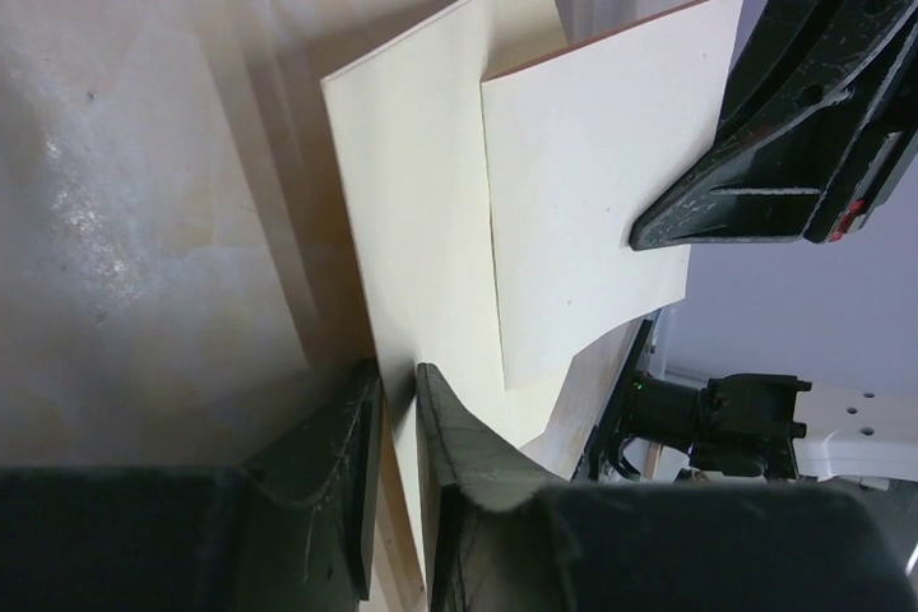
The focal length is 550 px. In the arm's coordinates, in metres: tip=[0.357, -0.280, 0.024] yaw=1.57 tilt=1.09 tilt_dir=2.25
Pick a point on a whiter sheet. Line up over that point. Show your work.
Whiter sheet: at (601, 117)
Spot straight below the gripper: (391, 376)
Gap right in the image ≈ 0.093 m
Gap up in the image ≈ 0.071 m
Image right, in the arm's axes = (cos(yaw), sin(yaw)) = (cos(1.57), sin(1.57)) = (0.001, 1.000)
Image up, in the arm's axes = (-sin(yaw), cos(yaw)) = (-1.000, 0.001)
Move = gap right · image right + gap up · image up = 0.093 · (0.001, 1.000) + 0.071 · (-1.000, 0.001) = (-0.071, 0.093) m
Goal = tip + move = (0.357, -0.280) + (-0.071, 0.093) = (0.286, -0.187) m
Length of the move = √((-0.071)² + 0.093²) = 0.117 m
Lined up before the move (within 0.02 m)? 0.117 ≥ 0.02, so no
